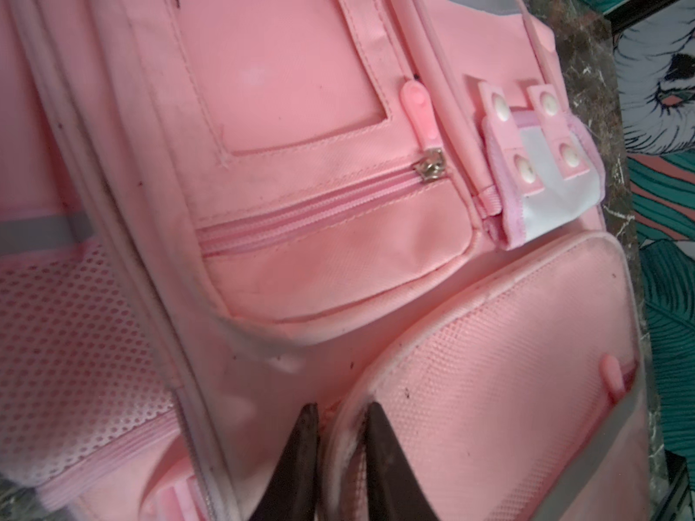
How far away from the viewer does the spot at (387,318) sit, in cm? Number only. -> 10.9
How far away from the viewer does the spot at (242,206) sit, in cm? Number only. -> 9.1
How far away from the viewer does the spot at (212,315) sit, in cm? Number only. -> 8.3
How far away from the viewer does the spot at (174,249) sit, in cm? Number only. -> 8.1
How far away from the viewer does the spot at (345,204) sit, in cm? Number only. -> 10.6
